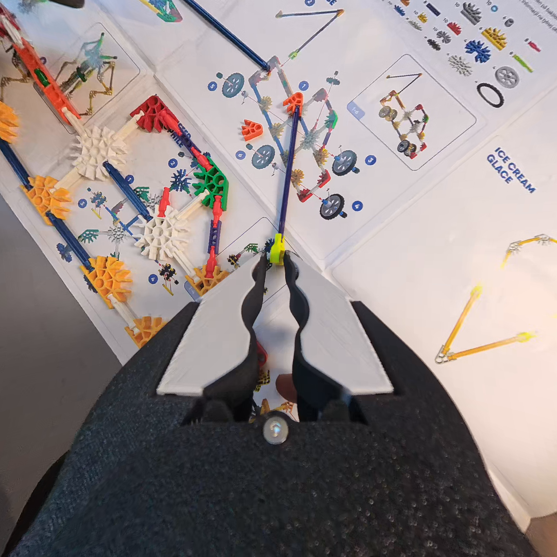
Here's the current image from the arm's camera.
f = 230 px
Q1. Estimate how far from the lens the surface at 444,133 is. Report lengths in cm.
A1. About 15.1 centimetres

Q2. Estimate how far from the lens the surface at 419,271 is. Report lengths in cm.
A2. About 14.8 centimetres

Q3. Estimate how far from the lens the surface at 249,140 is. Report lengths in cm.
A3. About 16.3 centimetres

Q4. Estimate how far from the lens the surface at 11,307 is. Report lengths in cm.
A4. About 16.9 centimetres

